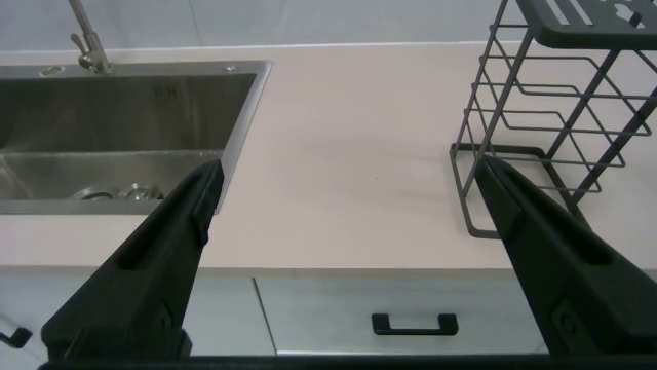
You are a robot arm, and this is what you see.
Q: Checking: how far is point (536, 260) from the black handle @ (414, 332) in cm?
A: 35 cm
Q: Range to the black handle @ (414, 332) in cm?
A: 41 cm
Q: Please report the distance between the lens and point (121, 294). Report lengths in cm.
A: 7 cm
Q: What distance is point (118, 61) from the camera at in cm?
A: 71 cm
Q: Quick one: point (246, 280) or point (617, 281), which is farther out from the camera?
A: point (246, 280)
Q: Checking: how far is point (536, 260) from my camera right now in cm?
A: 9 cm
